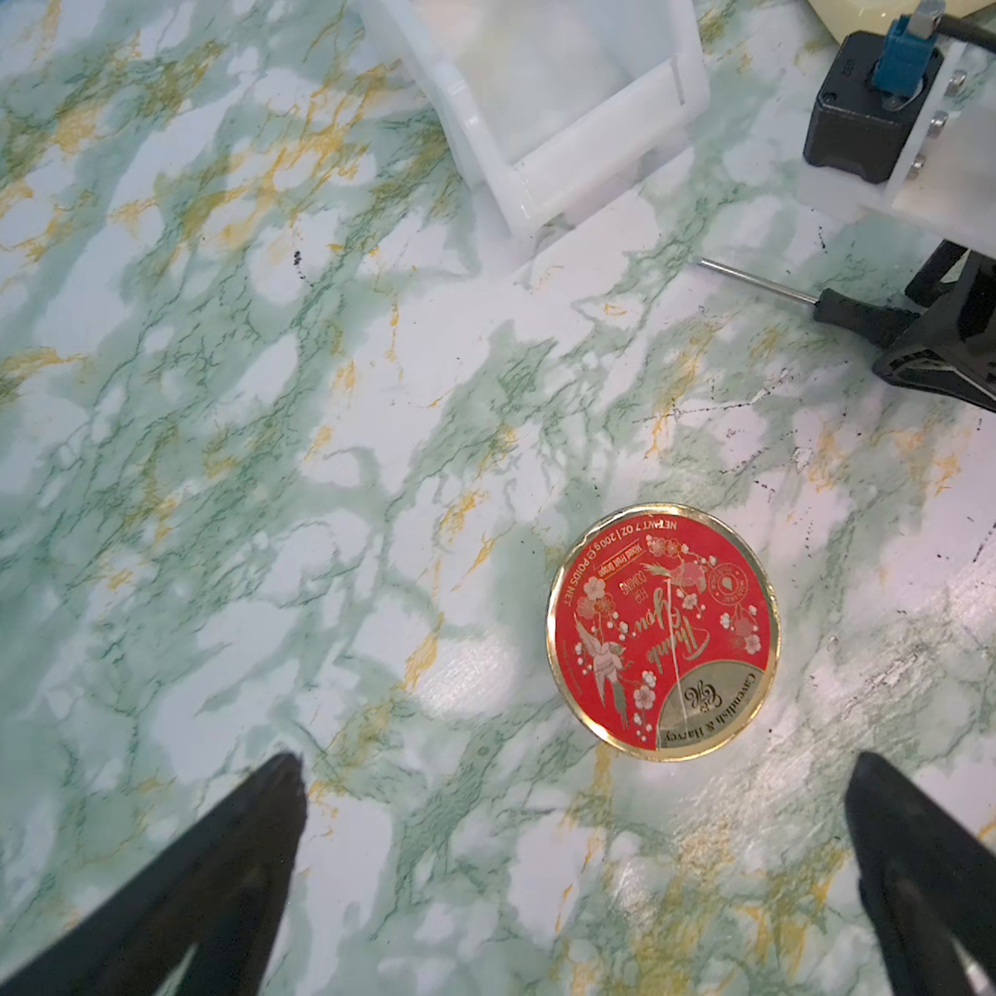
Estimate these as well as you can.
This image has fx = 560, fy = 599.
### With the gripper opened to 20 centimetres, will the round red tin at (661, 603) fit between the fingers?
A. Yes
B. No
A. Yes

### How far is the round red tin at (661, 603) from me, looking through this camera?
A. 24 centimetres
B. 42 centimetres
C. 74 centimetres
A. 24 centimetres

